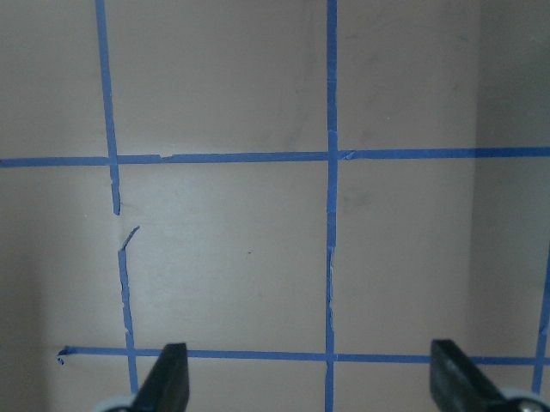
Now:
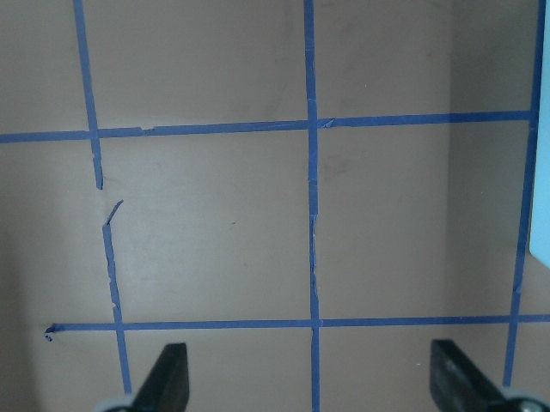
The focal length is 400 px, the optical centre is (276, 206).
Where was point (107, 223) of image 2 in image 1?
[123, 249]
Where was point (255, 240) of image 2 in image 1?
[271, 271]
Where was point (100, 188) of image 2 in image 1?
[118, 214]
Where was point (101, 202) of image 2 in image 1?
[118, 228]
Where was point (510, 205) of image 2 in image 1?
[537, 244]
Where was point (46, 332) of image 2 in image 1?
[59, 355]
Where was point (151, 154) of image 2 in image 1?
[169, 181]
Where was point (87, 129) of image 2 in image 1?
[106, 155]
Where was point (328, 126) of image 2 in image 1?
[349, 158]
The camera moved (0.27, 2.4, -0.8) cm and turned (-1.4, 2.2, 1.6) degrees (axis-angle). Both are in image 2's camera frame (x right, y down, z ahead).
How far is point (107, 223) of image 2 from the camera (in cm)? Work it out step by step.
Same point in image 1: (123, 249)
Lens distortion: small
With the camera's turn undone = (123, 249) rotated by (1.4, -2.2, -1.6) degrees = (107, 244)
Shift in y = 244 − 223 = 21 px
Pixels from centre = 244 − 206 = 38 px
Depth = (focal length × move down − pixels from centre × move ahead) / shift = (400 × 2.4 − 38 × (-0.8)) / 21 = (960 − (-30.4)) / 21 = 990.4 / 21 = 47.2 cm
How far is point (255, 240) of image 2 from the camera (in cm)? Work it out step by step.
Same point in image 1: (271, 271)
Lens distortion: small
With the camera's turn undone = (271, 271) rotated by (1.4, -2.2, -1.6) degrees = (257, 261)
Shift in y = 261 − 240 = 21 px
Pixels from centre = 261 − 206 = 55 px
Depth = (focal length × move down − pixels from centre × move ahead) / shift = (400 × 2.4 − 55 × (-0.8)) / 21 = (960 − (-44)) / 21 = 1004 / 21 = 47.8 cm
